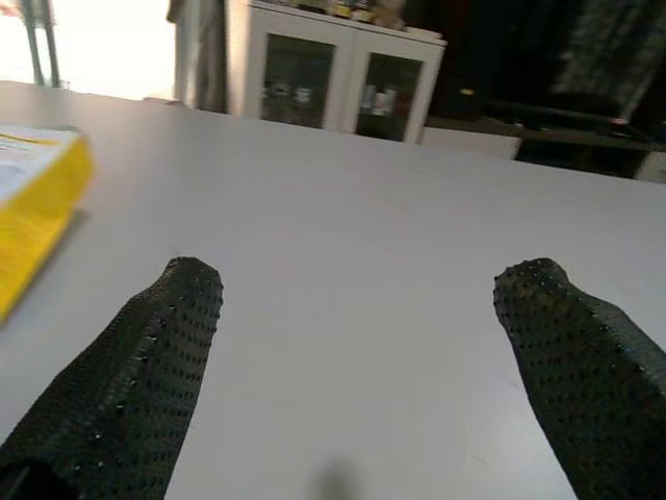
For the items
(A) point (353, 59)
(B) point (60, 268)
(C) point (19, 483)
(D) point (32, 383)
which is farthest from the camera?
(A) point (353, 59)

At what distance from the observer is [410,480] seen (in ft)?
0.551

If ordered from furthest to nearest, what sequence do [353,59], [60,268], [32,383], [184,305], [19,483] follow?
1. [353,59]
2. [60,268]
3. [32,383]
4. [184,305]
5. [19,483]

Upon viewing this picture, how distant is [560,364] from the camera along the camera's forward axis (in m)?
0.078

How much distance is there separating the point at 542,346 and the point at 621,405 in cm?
2.1

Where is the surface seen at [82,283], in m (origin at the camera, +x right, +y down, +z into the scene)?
(-0.142, 0.023, 0.240)

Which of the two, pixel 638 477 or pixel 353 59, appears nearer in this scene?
pixel 638 477

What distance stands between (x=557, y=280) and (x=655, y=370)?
26 mm

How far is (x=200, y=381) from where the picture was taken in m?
0.088

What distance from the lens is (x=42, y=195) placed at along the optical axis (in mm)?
249

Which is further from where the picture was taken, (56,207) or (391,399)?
(56,207)

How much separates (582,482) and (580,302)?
3.1cm

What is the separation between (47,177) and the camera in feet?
0.831

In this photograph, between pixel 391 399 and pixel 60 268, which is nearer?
pixel 391 399

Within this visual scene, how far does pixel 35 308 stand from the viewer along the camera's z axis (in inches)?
8.49

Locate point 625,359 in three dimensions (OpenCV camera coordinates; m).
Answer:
(0.045, 0.018, 0.063)

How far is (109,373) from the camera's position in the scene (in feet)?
0.203

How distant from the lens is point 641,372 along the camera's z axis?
0.061 m

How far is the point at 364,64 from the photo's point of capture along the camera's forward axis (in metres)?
1.294

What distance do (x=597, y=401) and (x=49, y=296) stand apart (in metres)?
0.251

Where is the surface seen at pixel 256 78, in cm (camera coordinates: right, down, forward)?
(-21.6, -47.7, 121.4)

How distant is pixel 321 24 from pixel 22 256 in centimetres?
115.8
